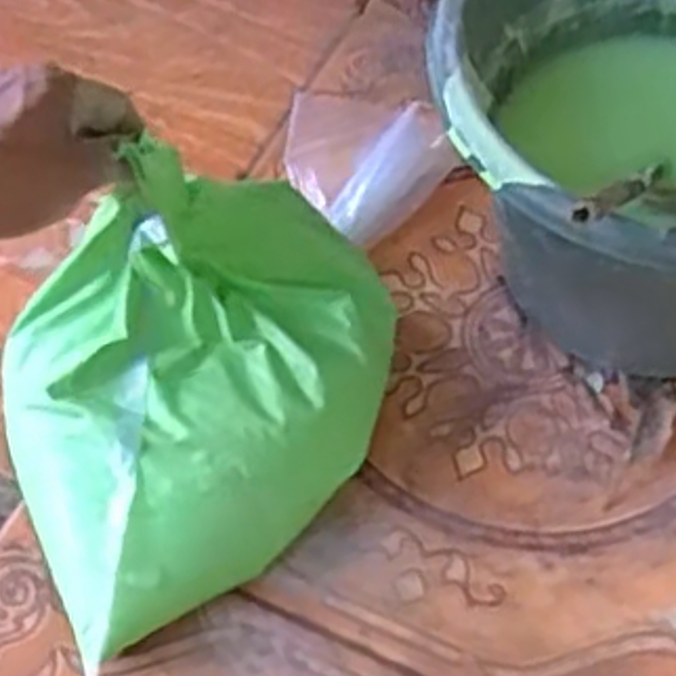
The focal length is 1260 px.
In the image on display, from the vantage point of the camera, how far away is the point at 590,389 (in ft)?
2.216

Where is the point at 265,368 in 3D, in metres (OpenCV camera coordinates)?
(-0.036, 0.015, 0.623)

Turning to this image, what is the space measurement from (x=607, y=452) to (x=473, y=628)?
0.119 metres

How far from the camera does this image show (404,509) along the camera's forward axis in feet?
2.111

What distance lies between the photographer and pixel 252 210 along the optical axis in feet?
2.049

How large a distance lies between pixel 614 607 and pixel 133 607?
0.230m

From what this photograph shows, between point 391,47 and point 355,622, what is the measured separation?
384 millimetres

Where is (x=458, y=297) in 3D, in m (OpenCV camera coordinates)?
(0.068, -0.023, 0.712)

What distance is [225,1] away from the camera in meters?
0.855

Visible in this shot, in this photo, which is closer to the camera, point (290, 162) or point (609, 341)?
point (609, 341)

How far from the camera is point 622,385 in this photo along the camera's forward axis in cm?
67.3

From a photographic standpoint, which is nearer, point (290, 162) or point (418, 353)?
point (418, 353)

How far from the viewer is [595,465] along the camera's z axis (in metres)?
0.650

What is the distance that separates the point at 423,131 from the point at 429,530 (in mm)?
247

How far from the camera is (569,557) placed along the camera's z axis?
623mm

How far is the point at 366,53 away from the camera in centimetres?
81.6

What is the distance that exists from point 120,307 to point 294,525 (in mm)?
138

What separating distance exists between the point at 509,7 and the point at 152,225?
22.8 centimetres

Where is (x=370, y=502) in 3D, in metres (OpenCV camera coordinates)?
(0.017, 0.084, 0.646)

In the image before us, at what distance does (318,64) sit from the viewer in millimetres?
821
